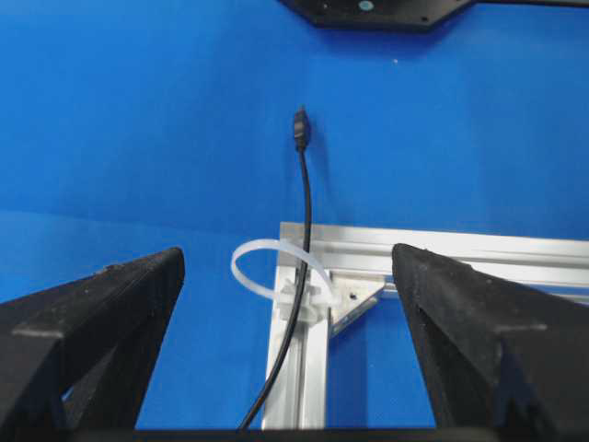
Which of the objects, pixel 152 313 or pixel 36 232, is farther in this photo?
pixel 36 232

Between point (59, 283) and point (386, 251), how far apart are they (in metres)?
0.183

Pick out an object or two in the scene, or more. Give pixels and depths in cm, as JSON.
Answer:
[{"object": "plug", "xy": [299, 125], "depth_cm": 38.1}]

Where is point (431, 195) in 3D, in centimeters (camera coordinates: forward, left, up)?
(36.7, -8.6, 2.0)

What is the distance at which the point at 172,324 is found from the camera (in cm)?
32.3

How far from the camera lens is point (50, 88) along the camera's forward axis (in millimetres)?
426

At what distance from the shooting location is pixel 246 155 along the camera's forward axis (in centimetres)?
38.8

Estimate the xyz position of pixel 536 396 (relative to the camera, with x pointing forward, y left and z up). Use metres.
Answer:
(0.081, -0.033, -0.023)

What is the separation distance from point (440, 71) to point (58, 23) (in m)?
0.295

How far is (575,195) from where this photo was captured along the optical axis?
1.205 ft

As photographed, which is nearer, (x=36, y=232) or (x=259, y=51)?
(x=36, y=232)

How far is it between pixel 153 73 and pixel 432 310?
0.358 meters

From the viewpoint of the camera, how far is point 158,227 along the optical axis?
0.357 metres

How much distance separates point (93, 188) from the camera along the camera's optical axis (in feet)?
1.232

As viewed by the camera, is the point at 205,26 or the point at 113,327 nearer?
the point at 113,327

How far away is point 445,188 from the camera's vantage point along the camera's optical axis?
370 mm

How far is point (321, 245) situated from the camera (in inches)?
12.26

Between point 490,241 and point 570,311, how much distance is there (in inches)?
8.62
